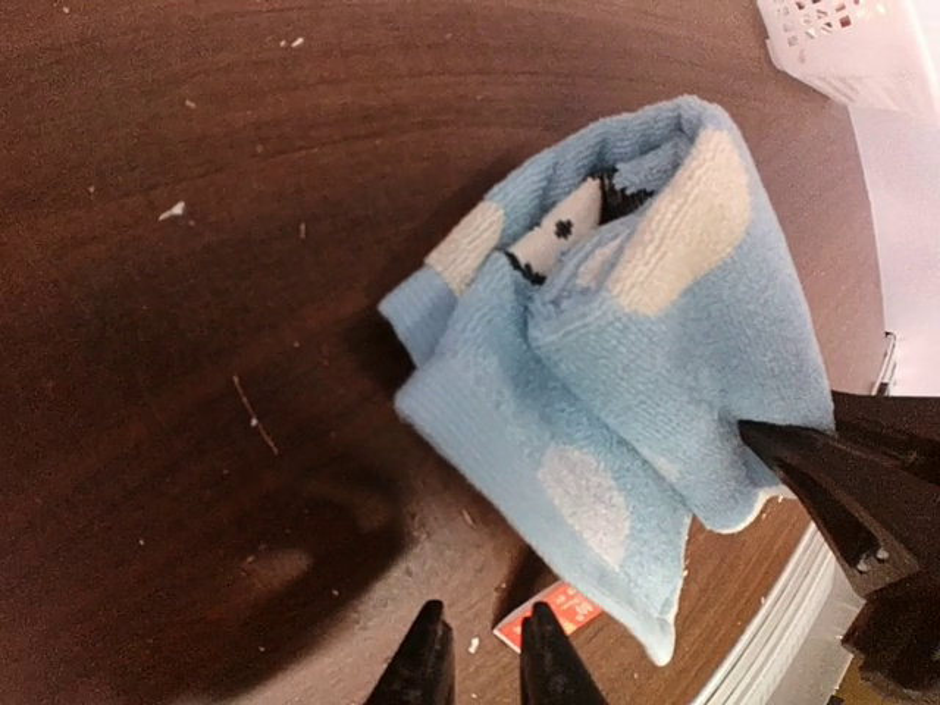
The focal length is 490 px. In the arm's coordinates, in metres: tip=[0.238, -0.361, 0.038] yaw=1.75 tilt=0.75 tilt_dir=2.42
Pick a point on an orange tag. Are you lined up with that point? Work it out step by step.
Orange tag: at (573, 608)
Where the gripper would land if it went straight down: (422, 579)
Gap right in the image ≈ 0.054 m
Gap up in the image ≈ -0.025 m
Image right, in the arm's axes = (cos(yaw), sin(yaw)) = (cos(1.75), sin(1.75)) = (-0.178, 0.984)
Image up, in the arm's axes = (-sin(yaw), cos(yaw)) = (-0.984, -0.178)
Move = gap right × image right + gap up × image up = 0.054 × (-0.178, 0.984) + (-0.025) × (-0.984, -0.178) = (0.015, 0.058) m
Goal = tip + move = (0.238, -0.361) + (0.015, 0.058) = (0.253, -0.303) m
Distance to move = √(0.015² + 0.058²) = 0.060 m
Lined up (within 0.02 m)? 0.060 ≥ 0.02, so no
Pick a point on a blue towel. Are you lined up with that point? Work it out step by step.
Blue towel: at (608, 315)
Where the gripper would land if it went straight down: (422, 579)
Gap right in the image ≈ 0.022 m
Gap up in the image ≈ 0.063 m
Image right, in the arm's axes = (cos(yaw), sin(yaw)) = (cos(1.75), sin(1.75)) = (-0.178, 0.984)
Image up, in the arm's axes = (-sin(yaw), cos(yaw)) = (-0.984, -0.178)
Move = gap right × image right + gap up × image up = 0.022 × (-0.178, 0.984) + 0.063 × (-0.984, -0.178) = (-0.066, 0.010) m
Goal = tip + move = (0.238, -0.361) + (-0.066, 0.010) = (0.172, -0.351) m
Distance to move = √((-0.066)² + 0.010²) = 0.067 m
Lined up (within 0.02 m)? 0.067 ≥ 0.02, so no
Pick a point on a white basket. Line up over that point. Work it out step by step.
White basket: at (862, 52)
Where the gripper would land if it went straight down: (422, 579)
Gap right in the image ≈ 0.234 m
Gap up in the image ≈ 0.238 m
Image right, in the arm's axes = (cos(yaw), sin(yaw)) = (cos(1.75), sin(1.75)) = (-0.178, 0.984)
Image up, in the arm's axes = (-sin(yaw), cos(yaw)) = (-0.984, -0.178)
Move = gap right × image right + gap up × image up = 0.234 × (-0.178, 0.984) + 0.238 × (-0.984, -0.178) = (-0.276, 0.188) m
Goal = tip + move = (0.238, -0.361) + (-0.276, 0.188) = (-0.038, -0.173) m
Distance to move = √((-0.276)² + 0.188²) = 0.334 m
Lined up already (within 0.02 m)? 0.334 ≥ 0.02, so no
